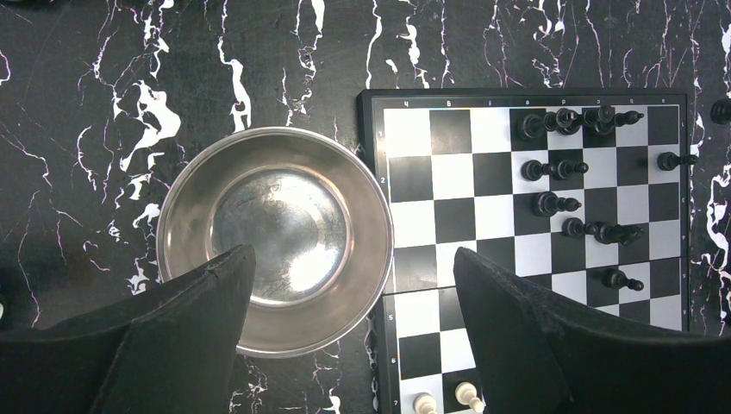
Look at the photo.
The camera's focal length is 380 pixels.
Q1. Does a rightward nudge carry the black pawn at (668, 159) away from the centre or toward the centre of the image? Answer in JSON.
A1. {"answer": "away from the centre"}

Q2. To tow the black pawn further from the centre of the photo, which side of it should the rope be tied to, right or left? Answer in JSON.
A2. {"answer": "right"}

